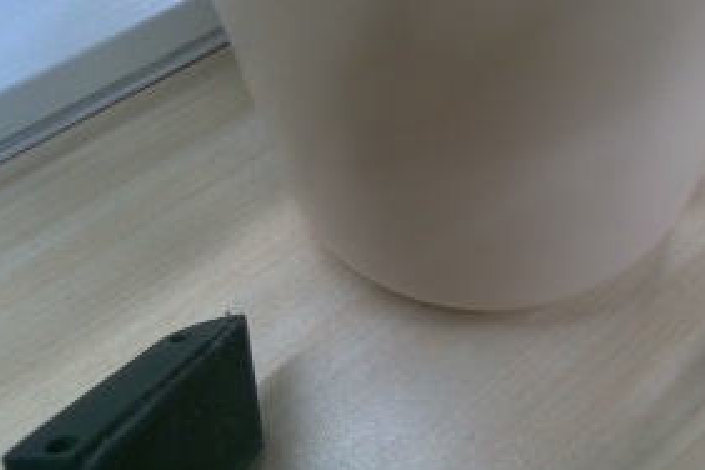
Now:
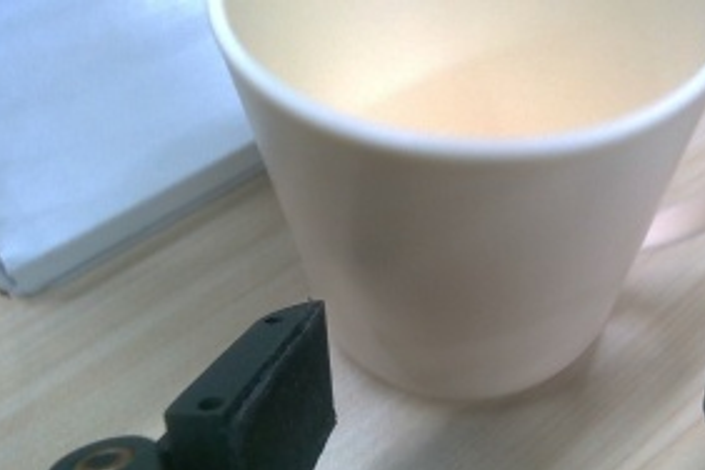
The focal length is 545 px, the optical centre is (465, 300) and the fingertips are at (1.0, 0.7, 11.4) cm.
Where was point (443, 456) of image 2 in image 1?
[468, 390]
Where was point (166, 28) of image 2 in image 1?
out of view
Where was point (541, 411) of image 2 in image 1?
[599, 328]
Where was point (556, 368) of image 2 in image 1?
[615, 272]
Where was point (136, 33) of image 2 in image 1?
out of view
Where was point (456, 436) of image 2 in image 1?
[483, 363]
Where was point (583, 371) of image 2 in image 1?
[654, 274]
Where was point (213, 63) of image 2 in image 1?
out of view
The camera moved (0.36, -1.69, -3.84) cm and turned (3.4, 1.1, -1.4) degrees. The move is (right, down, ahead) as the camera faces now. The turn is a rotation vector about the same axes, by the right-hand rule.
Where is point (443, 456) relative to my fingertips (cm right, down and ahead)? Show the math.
Match in image 1: (468, 390)
Lens distortion: small
With the camera's turn undone = (468, 390) rotated by (-3.4, -1.1, 1.4) degrees = (455, 424)
Parallax in y = 424 - 456 = -32 px
Pixels from centre = 424 - 300 = 124 px
Depth = (focal length * move down - pixels from centre * move ahead) / parallax = (545 * (-1.69) - 124 * (-3.84)) / (-32) = (-921.05 - (-476.16)) / (-32) = -444.89 / (-32) = 13.9 cm
Right of the camera = (x - centre x) * depth / focal length = (443 - 465) * 13.9 / 545 = -0.6 cm
Down from the camera = (y - centre y) * depth / focal length = (456 - 300) * 13.9 / 545 = 4.0 cm
From the fingertips = (right, down, depth) - fingertips = (-0.6, 4.0, 13.9) - (1.0, 0.7, 11.4) = (-1.6, 3.3, 2.5) cm
Would closing now pinch that exact spot? no
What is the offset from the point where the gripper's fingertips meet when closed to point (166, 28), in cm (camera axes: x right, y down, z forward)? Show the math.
Match in image 1: out of view, so can't triangulate
Depth ≈ 19.3 cm
Right of the camera ≈ -10.7 cm
Down from the camera ≈ -9.8 cm
From the fingertips = (right, down, depth) - fingertips = (-10.7, -9.8, 19.3) - (1.0, 0.7, 11.4) = (-11.7, -10.5, 7.9) cm
Would closing now pinch that exact spot? no
